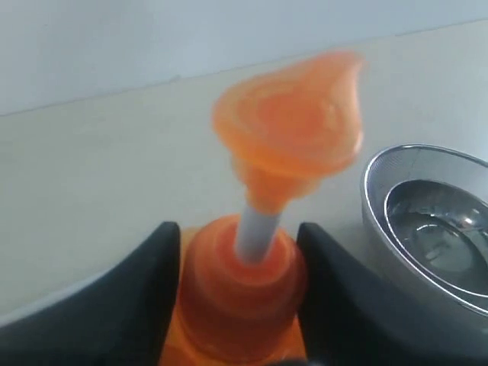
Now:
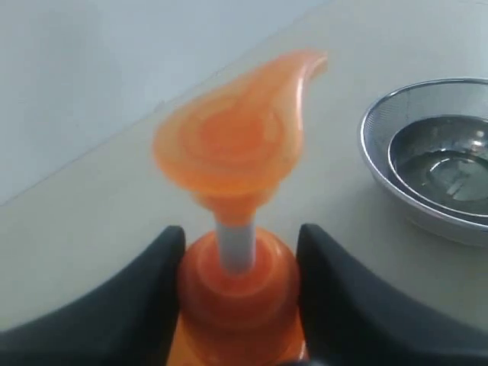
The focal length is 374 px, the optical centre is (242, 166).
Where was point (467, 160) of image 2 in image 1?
[452, 232]
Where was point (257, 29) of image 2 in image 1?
[295, 40]
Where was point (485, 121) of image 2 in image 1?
[483, 203]
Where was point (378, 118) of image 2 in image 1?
[385, 164]
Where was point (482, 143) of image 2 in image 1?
[472, 222]
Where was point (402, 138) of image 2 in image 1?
[402, 190]
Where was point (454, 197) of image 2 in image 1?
[431, 261]
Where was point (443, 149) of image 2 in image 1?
[433, 215]
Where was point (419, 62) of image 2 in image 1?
[433, 128]
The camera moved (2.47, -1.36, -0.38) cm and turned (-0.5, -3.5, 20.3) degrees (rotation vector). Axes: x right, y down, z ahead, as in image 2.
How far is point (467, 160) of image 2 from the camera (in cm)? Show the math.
In image 1: (452, 232)
Lens distortion: small
Corrected for the turn = (452, 232) rotated by (0.5, 3.5, -20.3) degrees = (492, 147)
Shift in x = 492 − 467 = 25 px
Pixels from centre = 492 − 242 = 250 px
Depth = (focal length × move right − pixels from centre × move ahead) ÷ shift = (374 × 2.47 − 250 × (-0.38)) ÷ 25 = (923.78 − (-95)) ÷ 25 = 1018.78 ÷ 25 = 40.8 cm
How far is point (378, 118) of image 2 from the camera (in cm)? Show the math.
In image 1: (385, 164)
Lens distortion: small
Corrected for the turn = (385, 164) rotated by (0.5, 3.5, -20.3) degrees = (401, 106)
Shift in x = 401 − 378 = 23 px
Pixels from centre = 401 − 242 = 159 px
Depth = (focal length × move right − pixels from centre × move ahead) ÷ shift = (374 × 2.47 − 159 × (-0.38)) ÷ 23 = (923.78 − (-60.42)) ÷ 23 = 984.2 ÷ 23 = 42.8 cm
